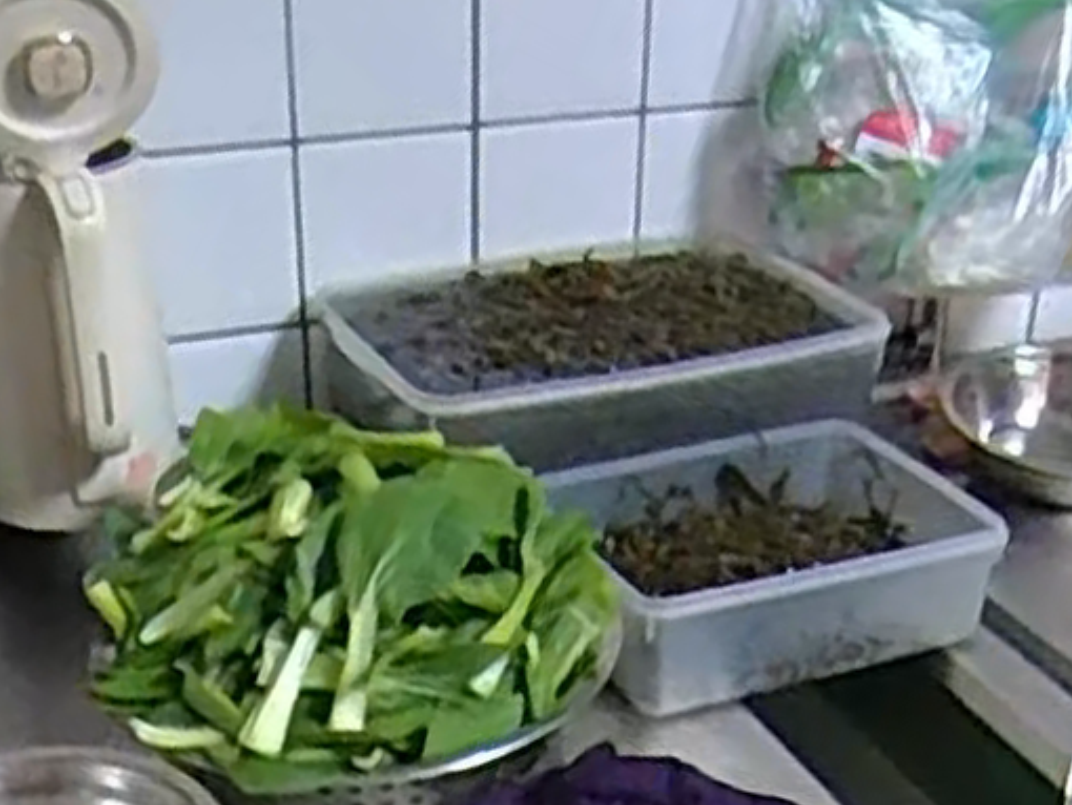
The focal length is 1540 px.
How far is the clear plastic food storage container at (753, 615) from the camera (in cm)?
104.4
